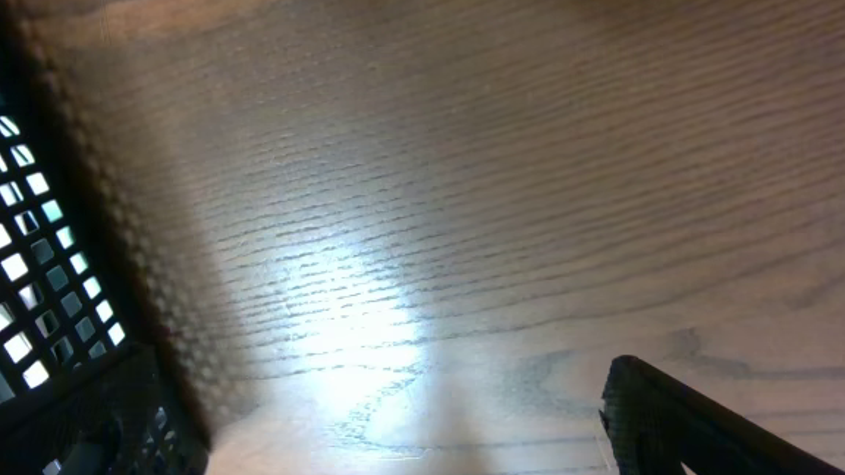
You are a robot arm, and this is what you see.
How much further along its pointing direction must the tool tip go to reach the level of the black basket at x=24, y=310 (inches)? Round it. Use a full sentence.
Ignoring sideways offset, the black basket at x=24, y=310 is ahead of the fingertips along the gripper's axis by 3 in.
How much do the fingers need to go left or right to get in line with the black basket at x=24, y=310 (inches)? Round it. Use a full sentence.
With respect to the gripper tips, the lateral displacement of the black basket at x=24, y=310 is 5 in to the left.
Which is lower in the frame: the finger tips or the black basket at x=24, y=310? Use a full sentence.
In the frame, the finger tips appear lower than the black basket at x=24, y=310.
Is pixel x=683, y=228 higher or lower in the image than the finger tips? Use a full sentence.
Pixel x=683, y=228 is higher in the image.
